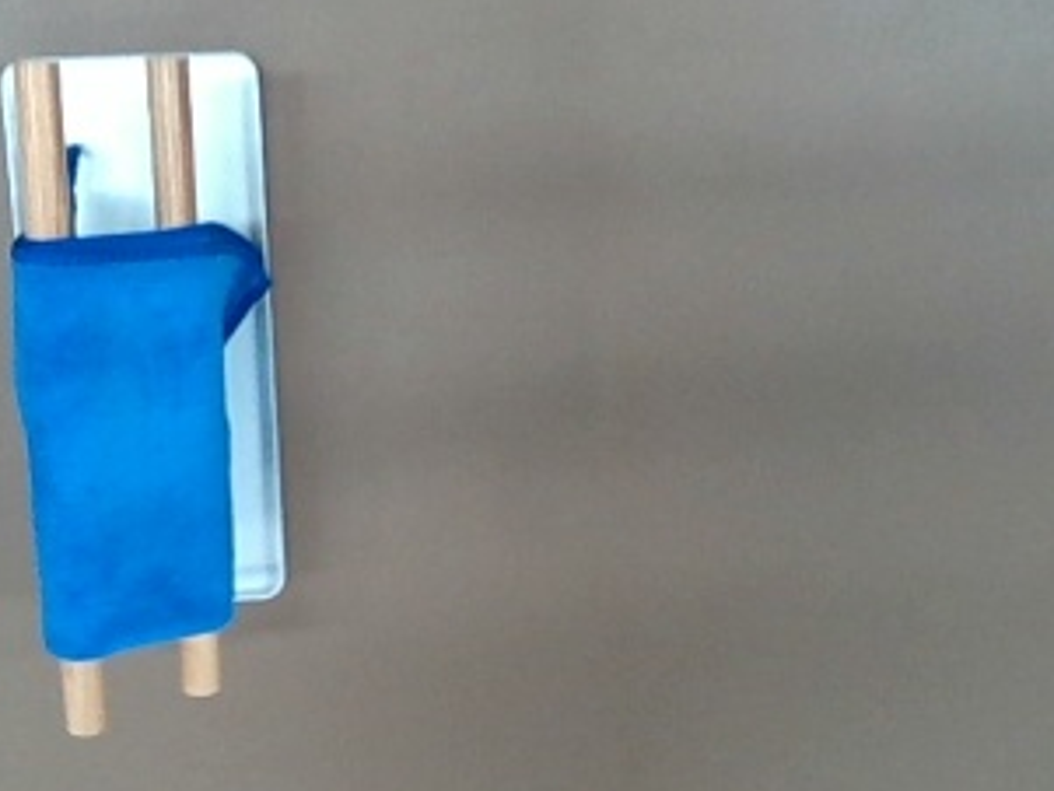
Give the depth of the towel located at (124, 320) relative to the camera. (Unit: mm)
approx. 472 mm
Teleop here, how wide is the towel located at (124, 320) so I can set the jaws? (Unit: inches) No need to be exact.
approx. 3 in
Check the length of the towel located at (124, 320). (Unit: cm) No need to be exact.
approx. 15 cm
